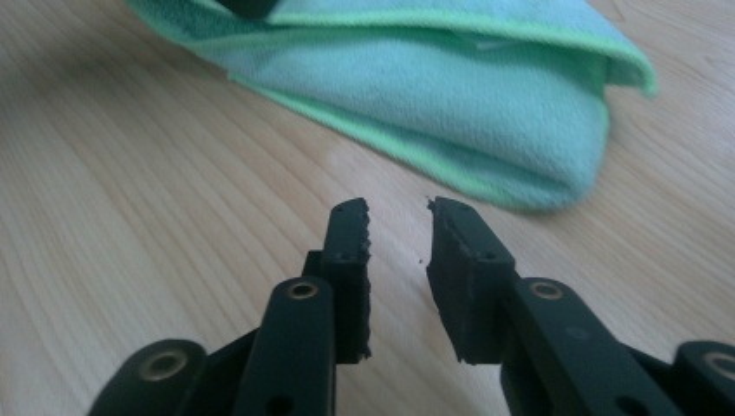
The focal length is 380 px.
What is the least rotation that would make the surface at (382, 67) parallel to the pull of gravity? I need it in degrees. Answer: 70
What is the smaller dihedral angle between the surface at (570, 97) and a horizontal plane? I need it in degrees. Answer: 17
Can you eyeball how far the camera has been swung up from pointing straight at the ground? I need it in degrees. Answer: 28
